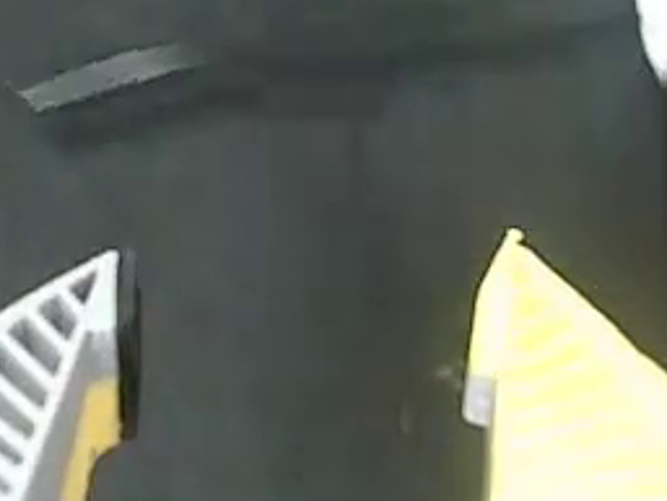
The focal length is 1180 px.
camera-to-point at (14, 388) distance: 10.4 centimeters
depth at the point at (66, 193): 19.3 centimeters
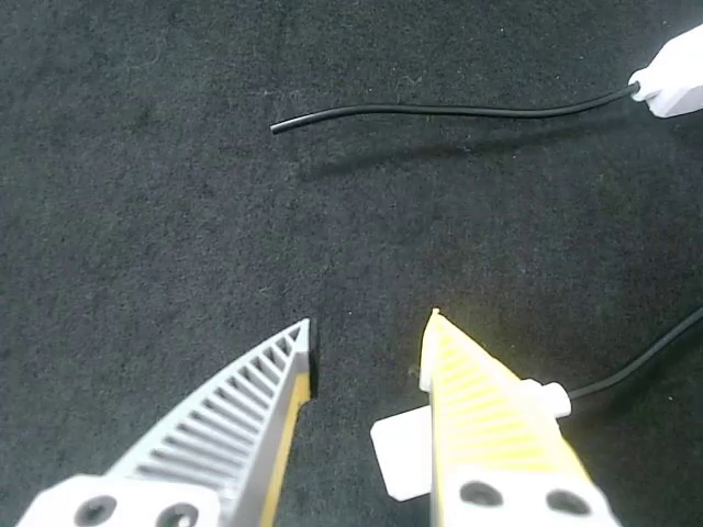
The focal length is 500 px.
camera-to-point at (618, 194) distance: 17.5 centimeters
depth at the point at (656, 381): 15.6 centimeters
